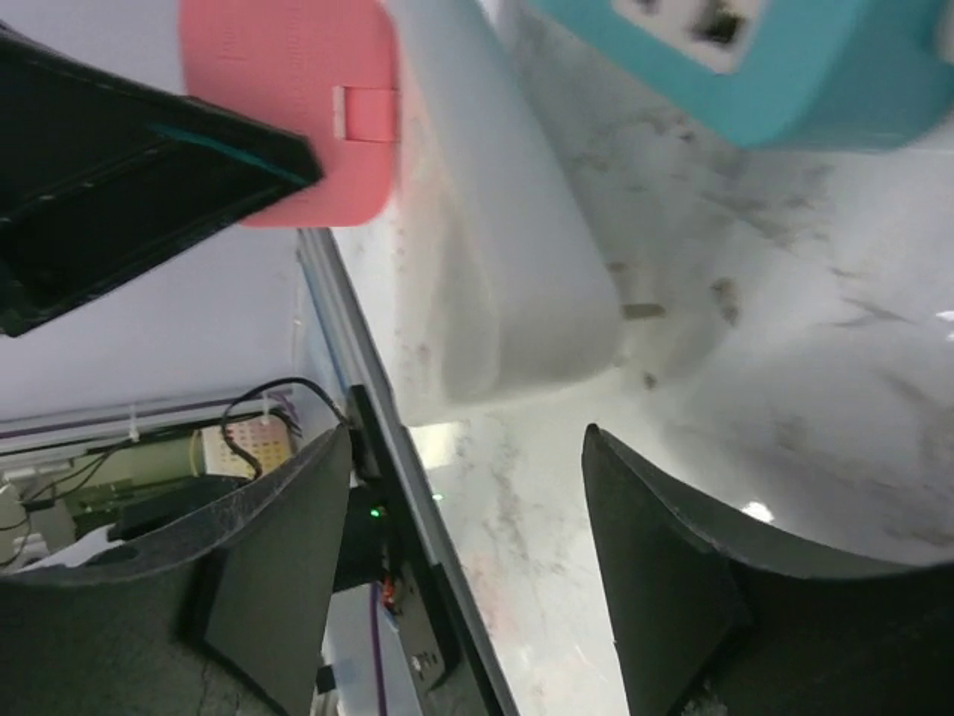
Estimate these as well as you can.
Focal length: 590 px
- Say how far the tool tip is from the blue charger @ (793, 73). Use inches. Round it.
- 4 inches
